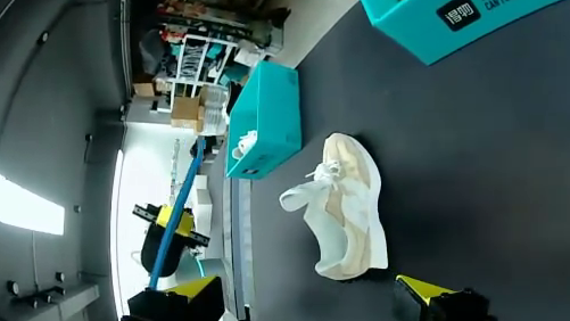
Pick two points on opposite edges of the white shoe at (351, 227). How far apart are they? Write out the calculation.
True size ≈ 20.3 cm
Endpoints: (318, 165), (372, 266)
Size in the image = √((372 − 318)² + (266 − 165)²) = 115 px
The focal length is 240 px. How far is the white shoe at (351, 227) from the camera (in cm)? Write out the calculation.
Distance = focal length × true size ÷ size in the image = 240 × 20.3 ÷ 115 = 42.4 cm
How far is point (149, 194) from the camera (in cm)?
401.1
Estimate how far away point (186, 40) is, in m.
2.55
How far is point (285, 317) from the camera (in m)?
0.73
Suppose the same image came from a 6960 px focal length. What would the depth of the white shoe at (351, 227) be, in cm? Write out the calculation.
Distance = focal length × true size ÷ size in the image = 6960 × 20.3 ÷ 115 = 1228.6 cm
